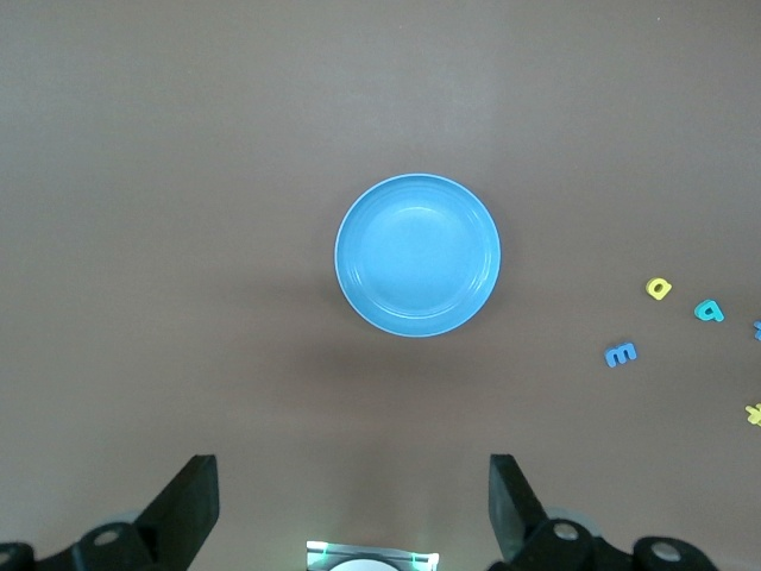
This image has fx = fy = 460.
Operator: Should the gripper go up or down in the onboard camera view so it's aimed squarely at the blue plate at <417, 256>? Answer in a sentence.
Robot: In this camera frame, the fingers aim at the blue plate at <417, 256> once they move up.
Operator: Compute the lateral displacement of the blue plate at <417, 256> from the center of the fingertips. Answer in a sentence.
Robot: Taken left-right from the claw, the blue plate at <417, 256> is located 5.1 centimeters to the right.
Operator: How far does the hand need to go straight ahead to be even with the blue plate at <417, 256>? Answer in a sentence.
Robot: Looking down the gripper's axis, the fingertips are behind the blue plate at <417, 256> by 41.2 centimeters.
